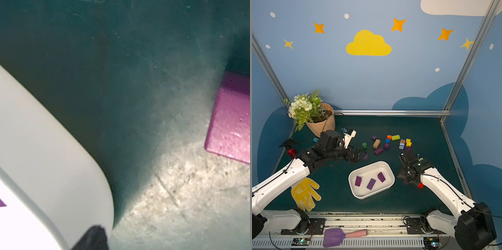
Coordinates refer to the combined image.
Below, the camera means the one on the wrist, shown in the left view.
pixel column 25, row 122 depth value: 0.177 meters
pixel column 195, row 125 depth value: 0.175 meters
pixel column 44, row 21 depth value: 0.187 meters
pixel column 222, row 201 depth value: 0.184 meters
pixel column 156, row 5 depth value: 0.162 meters
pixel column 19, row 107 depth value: 0.183 meters
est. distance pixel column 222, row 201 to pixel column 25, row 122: 0.109 meters
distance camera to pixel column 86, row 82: 0.190 meters
